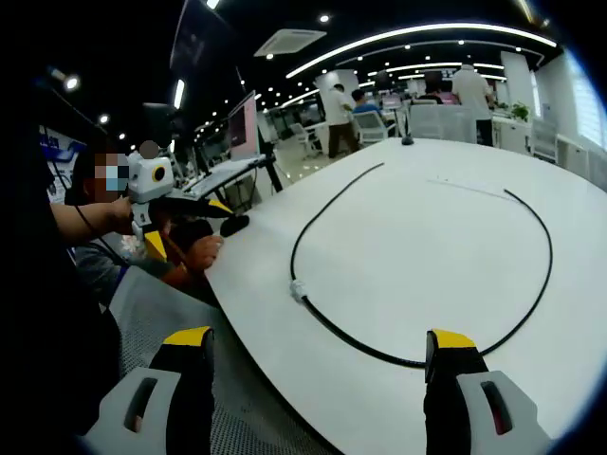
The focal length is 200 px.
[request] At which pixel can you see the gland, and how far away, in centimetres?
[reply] column 298, row 290, 29 cm
